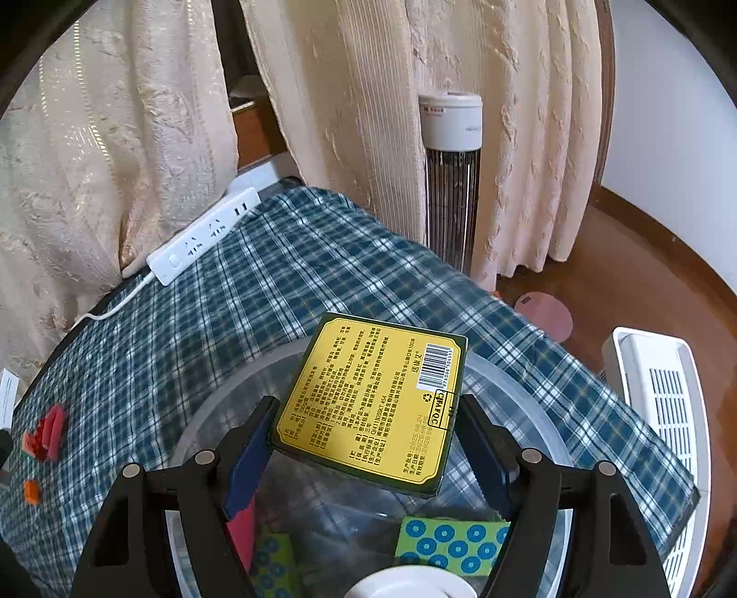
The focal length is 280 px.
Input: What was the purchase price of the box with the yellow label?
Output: The photo cannot show that
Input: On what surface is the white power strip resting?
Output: A table with a checked cloth
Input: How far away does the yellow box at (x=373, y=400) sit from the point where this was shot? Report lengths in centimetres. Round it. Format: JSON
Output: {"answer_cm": 10}
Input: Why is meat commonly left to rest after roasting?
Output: Resting allows the meat to retain more of its juices when it is carved.
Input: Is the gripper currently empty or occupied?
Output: Occupied
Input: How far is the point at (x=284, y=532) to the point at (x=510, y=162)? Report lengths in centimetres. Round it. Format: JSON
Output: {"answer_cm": 77}
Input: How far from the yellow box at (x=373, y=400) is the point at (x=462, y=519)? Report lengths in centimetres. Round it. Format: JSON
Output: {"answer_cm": 9}
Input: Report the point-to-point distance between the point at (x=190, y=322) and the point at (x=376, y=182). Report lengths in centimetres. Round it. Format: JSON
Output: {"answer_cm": 34}
